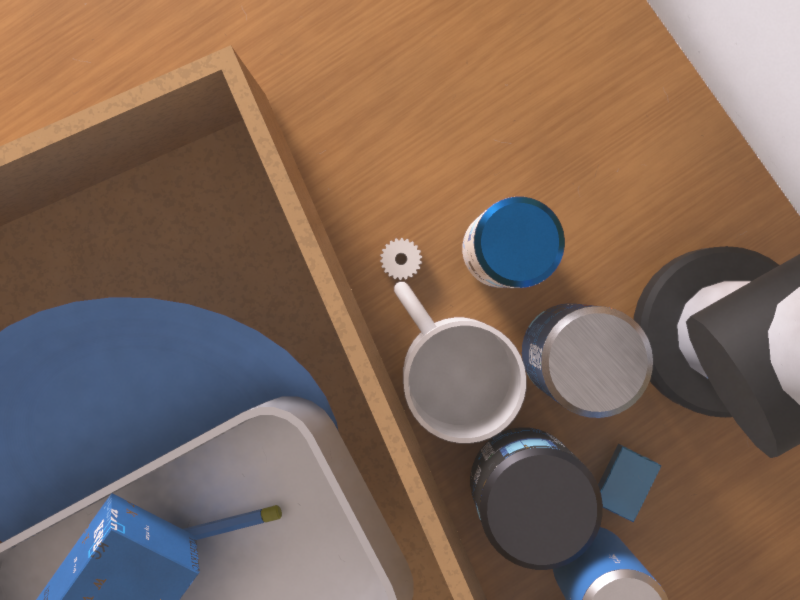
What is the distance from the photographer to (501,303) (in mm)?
824

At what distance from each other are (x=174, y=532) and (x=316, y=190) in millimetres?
261

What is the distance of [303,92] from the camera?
2.697ft

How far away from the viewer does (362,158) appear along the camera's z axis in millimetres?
822

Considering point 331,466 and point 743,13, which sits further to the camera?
point 331,466

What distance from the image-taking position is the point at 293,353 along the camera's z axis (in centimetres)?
82.1

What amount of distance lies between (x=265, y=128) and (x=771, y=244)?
1.230 feet

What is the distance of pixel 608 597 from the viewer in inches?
27.23

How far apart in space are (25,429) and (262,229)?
21.0cm

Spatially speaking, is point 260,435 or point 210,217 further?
point 210,217

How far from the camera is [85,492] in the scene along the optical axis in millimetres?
745

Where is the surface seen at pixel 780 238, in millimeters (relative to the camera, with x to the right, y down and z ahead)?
(262, -42, 823)

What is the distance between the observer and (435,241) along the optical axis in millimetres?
823

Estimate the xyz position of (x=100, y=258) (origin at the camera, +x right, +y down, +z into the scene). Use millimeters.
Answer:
(-205, -28, 820)

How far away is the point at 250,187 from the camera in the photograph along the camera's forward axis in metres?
0.820

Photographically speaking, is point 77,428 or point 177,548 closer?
point 177,548
